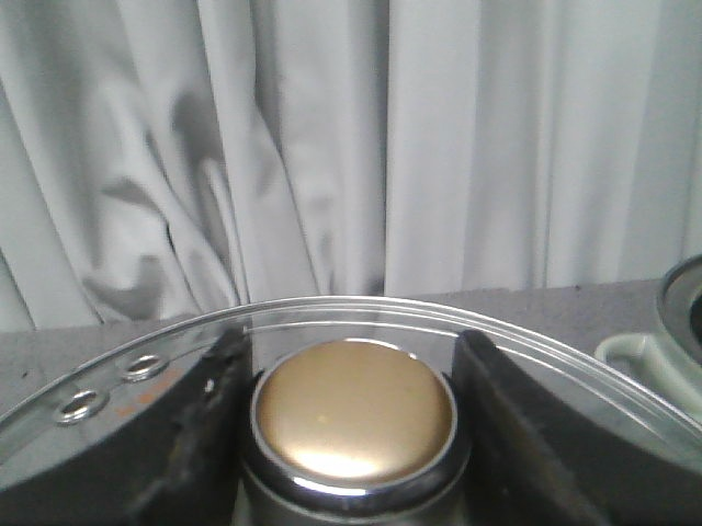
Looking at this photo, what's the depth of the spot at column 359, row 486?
About 8.5 centimetres.
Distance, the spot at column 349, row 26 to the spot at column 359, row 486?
Close to 47.4 centimetres.
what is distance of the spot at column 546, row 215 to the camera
59.8 centimetres from the camera.
